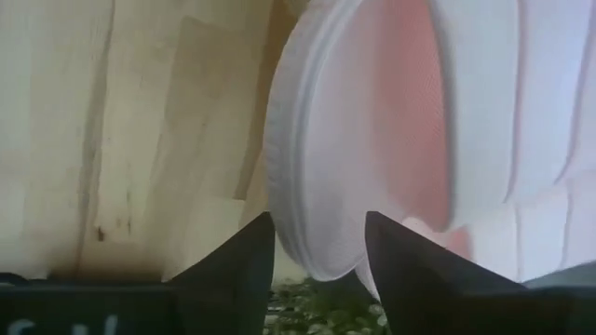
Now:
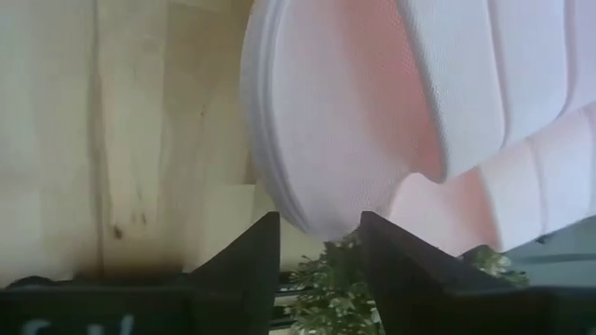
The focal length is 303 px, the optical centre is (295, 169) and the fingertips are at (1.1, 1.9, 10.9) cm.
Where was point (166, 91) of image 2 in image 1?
[170, 99]
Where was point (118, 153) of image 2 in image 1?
[113, 154]
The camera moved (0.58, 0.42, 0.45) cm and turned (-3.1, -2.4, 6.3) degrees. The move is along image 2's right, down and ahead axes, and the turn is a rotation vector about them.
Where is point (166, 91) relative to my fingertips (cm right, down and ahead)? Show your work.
In image 1: (170, 99)
Lens distortion: small
Corrected for the turn = (170, 99) rotated by (3.1, 2.4, -6.3) degrees = (175, 96)
Shift in x = 175 - 166 = 9 px, too small to triangulate
Depth by eye ≈ 25.0 cm
Right of the camera ≈ -10.8 cm
Down from the camera ≈ -6.5 cm
Offset = (right, down, depth) - fingertips = (-10.8, -6.5, 25.0) - (1.1, 1.9, 10.9) = (-11.9, -8.4, 14.1) cm
If I closed now, would that point be between the fingertips? no
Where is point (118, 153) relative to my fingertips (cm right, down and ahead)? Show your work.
In image 1: (113, 154)
Lens distortion: small
Corrected for the turn = (113, 154) rotated by (3.1, 2.4, -6.3) degrees = (128, 157)
Shift in x = 128 - 118 = 10 px
Pixels from centre = 128 - 295 = -167 px
Depth = (focal length × move right - pixels from centre × move ahead) / shift = (303 × 0.58 - (-167) × 0.45) / 10 = (175.74 - (-75.15)) / 10 = 250.89 / 10 = 25.1 cm
Right of the camera ≈ -14.8 cm
Down from the camera ≈ -1.4 cm
Offset = (right, down, depth) - fingertips = (-14.8, -1.4, 25.1) - (1.1, 1.9, 10.9) = (-15.9, -3.3, 14.2) cm
If I closed now, would that point be between the fingertips? no
